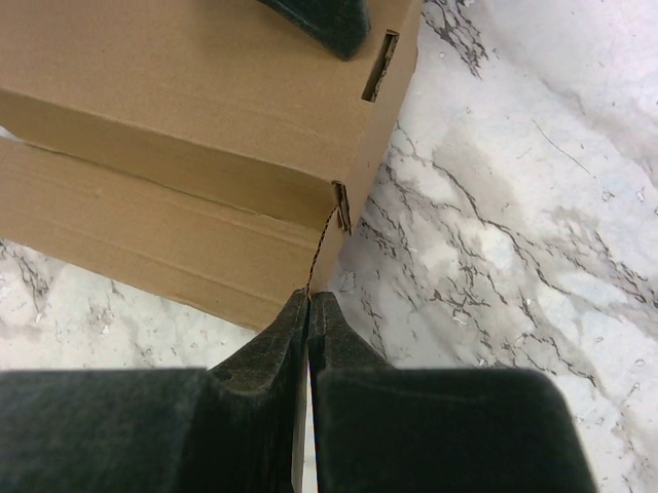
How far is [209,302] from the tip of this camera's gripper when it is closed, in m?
0.050

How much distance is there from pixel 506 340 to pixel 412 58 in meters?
0.133

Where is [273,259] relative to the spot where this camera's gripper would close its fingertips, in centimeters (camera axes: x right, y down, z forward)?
(-1.7, -1.4, 2.1)

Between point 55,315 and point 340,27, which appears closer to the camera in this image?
point 340,27

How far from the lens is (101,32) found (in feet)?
0.502

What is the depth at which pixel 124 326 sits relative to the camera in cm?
22.0

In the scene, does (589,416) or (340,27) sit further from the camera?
(589,416)

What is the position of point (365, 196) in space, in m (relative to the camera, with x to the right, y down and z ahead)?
(0.014, -0.022, 0.170)

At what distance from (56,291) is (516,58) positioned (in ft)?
0.893

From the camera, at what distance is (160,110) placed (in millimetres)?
141

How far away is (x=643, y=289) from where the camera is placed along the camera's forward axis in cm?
17.5

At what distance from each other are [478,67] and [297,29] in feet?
0.312

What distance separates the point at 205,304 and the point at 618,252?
182mm

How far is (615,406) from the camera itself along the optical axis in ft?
0.578

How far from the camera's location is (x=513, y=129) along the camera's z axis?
0.186 metres

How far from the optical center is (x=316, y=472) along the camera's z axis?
0.071 meters

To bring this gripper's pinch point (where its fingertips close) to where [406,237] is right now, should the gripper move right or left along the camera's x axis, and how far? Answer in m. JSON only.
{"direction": "right", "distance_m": 0.043}

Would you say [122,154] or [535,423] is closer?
[535,423]

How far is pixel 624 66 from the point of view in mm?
178

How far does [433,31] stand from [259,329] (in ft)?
0.529

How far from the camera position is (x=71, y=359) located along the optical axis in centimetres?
22.6

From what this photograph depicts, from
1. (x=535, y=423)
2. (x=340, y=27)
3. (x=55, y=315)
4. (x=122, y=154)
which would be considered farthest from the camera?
(x=55, y=315)

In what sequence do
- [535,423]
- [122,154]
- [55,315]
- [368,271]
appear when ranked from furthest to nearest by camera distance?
1. [55,315]
2. [368,271]
3. [122,154]
4. [535,423]

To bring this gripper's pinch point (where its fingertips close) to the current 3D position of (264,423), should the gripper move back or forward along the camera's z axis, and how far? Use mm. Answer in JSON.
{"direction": "back", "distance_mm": 99}

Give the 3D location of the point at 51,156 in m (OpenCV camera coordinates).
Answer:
(-0.136, -0.045, 0.195)

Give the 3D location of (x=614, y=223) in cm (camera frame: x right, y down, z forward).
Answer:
(12.6, -1.1, 17.8)

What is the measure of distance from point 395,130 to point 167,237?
0.386 ft
